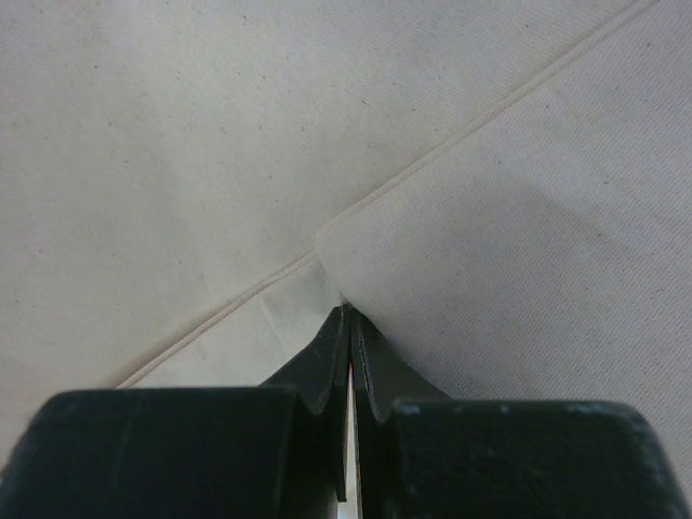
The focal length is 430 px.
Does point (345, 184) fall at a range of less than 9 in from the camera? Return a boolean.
True
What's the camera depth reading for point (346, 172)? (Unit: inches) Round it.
5
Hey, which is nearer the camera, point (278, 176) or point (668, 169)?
point (668, 169)
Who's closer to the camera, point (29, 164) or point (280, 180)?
point (280, 180)
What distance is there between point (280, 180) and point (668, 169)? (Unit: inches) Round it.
4
